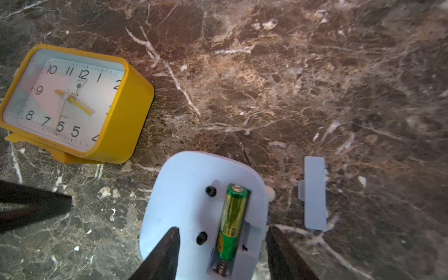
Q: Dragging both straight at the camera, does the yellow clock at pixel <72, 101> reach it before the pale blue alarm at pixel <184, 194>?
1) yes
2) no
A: 2)
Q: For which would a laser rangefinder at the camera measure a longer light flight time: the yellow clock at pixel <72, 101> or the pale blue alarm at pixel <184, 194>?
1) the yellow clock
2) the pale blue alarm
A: 1)
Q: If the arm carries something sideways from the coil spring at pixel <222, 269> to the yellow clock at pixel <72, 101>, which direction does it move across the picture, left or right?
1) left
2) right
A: 1)
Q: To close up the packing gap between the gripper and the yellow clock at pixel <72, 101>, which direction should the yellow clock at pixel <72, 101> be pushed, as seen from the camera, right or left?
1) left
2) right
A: 2)
